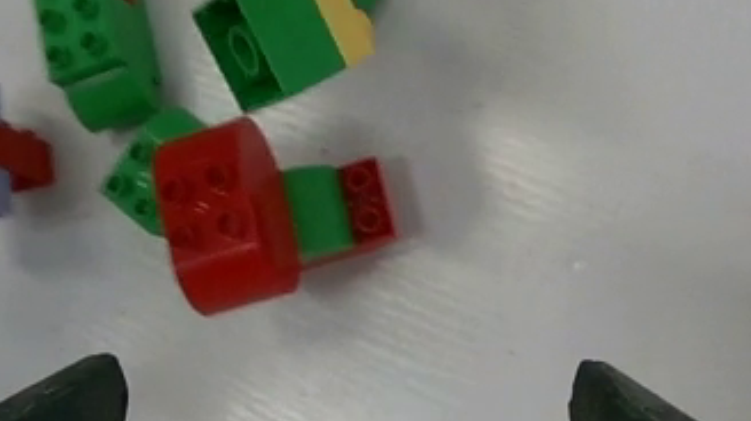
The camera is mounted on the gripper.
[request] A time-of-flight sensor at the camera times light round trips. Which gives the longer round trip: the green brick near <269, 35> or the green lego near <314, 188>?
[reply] The green lego
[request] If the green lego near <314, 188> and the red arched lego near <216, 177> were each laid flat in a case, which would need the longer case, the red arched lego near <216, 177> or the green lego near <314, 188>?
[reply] The red arched lego
